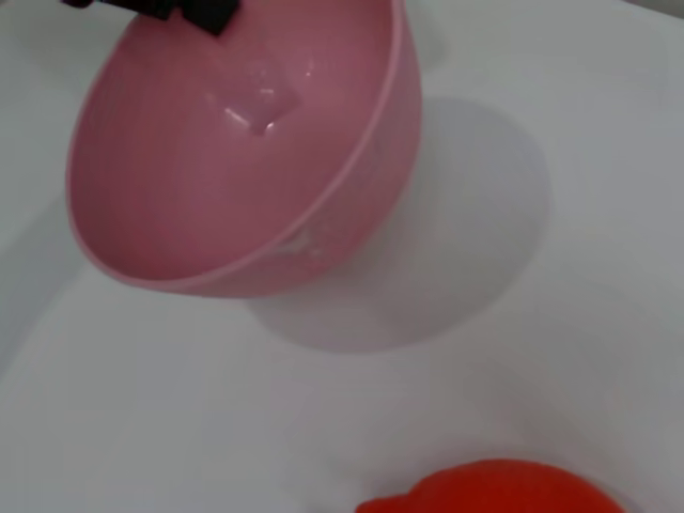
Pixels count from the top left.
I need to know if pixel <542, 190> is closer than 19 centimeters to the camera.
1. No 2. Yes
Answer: 1
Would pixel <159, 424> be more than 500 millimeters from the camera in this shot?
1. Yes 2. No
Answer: 2
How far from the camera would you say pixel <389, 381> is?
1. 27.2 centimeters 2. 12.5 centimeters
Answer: 1
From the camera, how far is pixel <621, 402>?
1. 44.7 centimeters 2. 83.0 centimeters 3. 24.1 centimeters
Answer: 3
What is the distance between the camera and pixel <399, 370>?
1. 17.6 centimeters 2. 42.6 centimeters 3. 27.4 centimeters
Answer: 3
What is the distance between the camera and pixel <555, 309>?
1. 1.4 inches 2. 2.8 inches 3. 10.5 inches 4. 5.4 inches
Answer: 3
